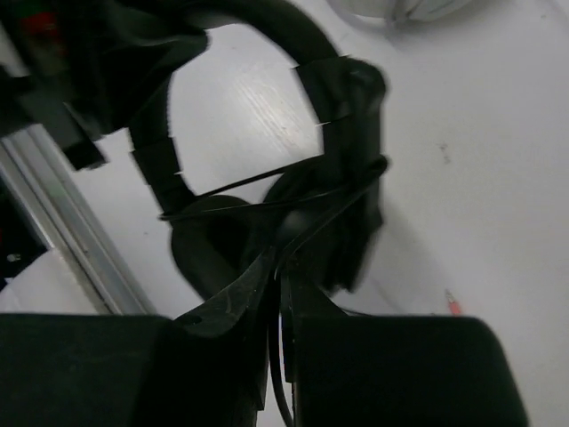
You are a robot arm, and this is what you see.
Input: From this vantage point, how far off is the spot at pixel <349, 148>, in millimeters? No need to be exact.
Output: approx. 149 millimeters
Input: Distance of the spot at pixel <216, 102> from the lens, in millimeters? No need to be exact.
Output: approx. 424 millimeters
Input: How much further from the camera does the spot at pixel <353, 31> appear to be than the spot at pixel <92, 126>, in millimeters? No need to be exact.
Output: approx. 225 millimeters
Input: For this image, determine the depth of the spot at pixel <220, 208>. In millimeters, please. No need to be exact.
Output: approx. 205 millimeters
Input: Estimate how far the spot at pixel <353, 31> lies from the spot at pixel <349, 148> in the physical scene. In millimeters, please. No need to be exact.
Output: approx. 309 millimeters
Input: Who is nearer to the camera, the spot at pixel <103, 261> or the spot at pixel <431, 373>?
Output: the spot at pixel <431, 373>
